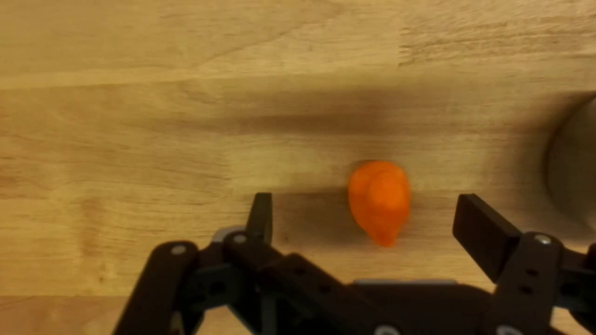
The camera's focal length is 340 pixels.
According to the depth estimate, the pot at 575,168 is 18 cm from the camera.
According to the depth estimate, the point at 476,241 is 14 cm from the camera.
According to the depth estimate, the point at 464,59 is 20 cm from the camera.
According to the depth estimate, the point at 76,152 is 23 cm from the camera.
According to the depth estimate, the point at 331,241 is 23 cm from the camera.
